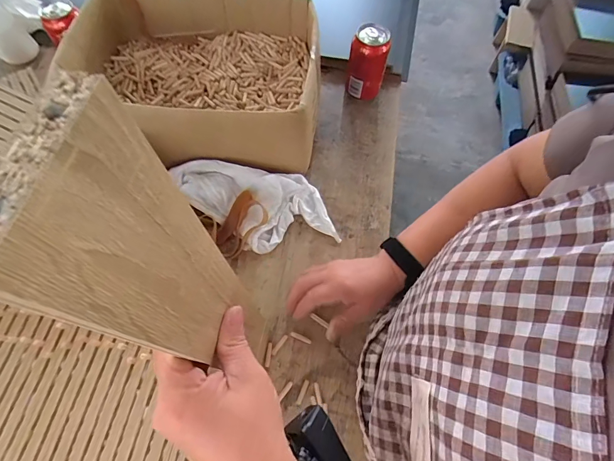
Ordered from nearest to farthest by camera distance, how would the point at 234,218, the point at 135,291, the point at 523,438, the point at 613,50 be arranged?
the point at 135,291, the point at 523,438, the point at 234,218, the point at 613,50

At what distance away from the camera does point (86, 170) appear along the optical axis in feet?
0.34

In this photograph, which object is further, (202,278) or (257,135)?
(257,135)

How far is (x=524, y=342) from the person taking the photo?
18.9 centimetres

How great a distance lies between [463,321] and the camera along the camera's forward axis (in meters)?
0.22

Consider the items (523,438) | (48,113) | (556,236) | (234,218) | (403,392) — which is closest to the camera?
(48,113)

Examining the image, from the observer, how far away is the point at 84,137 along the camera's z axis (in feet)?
0.33

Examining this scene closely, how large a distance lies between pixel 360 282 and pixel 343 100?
376 millimetres

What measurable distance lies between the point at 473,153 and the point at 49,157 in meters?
1.57

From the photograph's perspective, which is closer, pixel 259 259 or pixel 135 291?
pixel 135 291

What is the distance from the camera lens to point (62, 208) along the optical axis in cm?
9.7

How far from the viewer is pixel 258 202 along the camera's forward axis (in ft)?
1.70

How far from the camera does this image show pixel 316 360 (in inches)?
18.05

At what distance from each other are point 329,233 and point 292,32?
0.35m

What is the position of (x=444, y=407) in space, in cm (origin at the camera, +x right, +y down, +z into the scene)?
(8.5, 10.9, 21.5)

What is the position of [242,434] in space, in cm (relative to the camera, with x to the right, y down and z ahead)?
(-3.9, 12.5, 21.4)

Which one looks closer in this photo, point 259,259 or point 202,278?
point 202,278

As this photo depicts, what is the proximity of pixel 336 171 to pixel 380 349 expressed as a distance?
0.969ft

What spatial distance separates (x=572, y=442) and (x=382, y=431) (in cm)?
16.5

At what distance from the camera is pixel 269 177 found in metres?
0.53

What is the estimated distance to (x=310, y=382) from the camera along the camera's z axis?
1.467ft

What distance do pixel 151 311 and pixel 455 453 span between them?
182mm

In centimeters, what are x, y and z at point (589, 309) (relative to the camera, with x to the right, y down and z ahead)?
(13.7, 3.8, 16.9)
